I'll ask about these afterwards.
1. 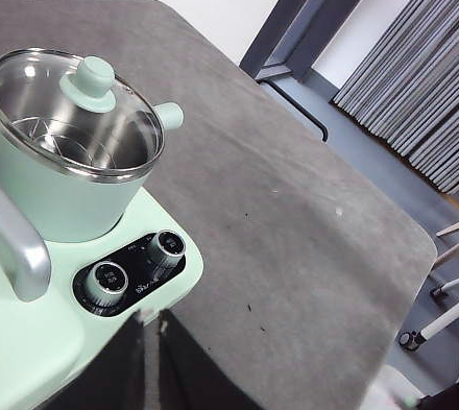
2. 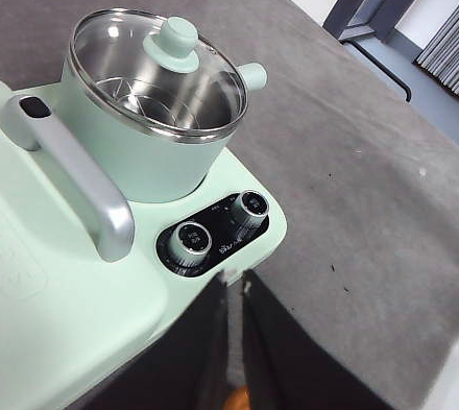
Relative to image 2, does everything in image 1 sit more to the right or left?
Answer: Left
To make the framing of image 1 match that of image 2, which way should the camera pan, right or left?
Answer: Left
